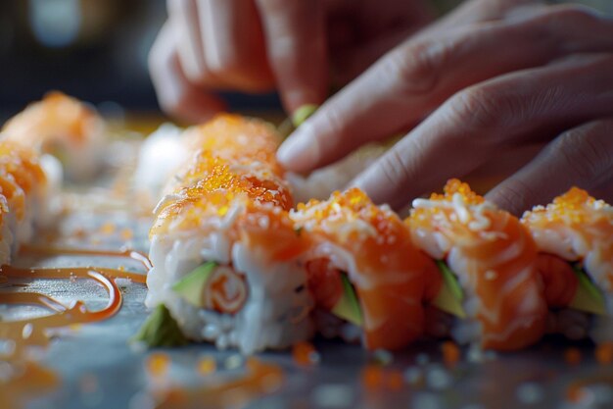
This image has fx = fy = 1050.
From the image, the width of the avocado slice seen at 449,292 is estimated at 0.9 cm.
The true width of the sushi roll seen at 230,242 is 4.4 cm.
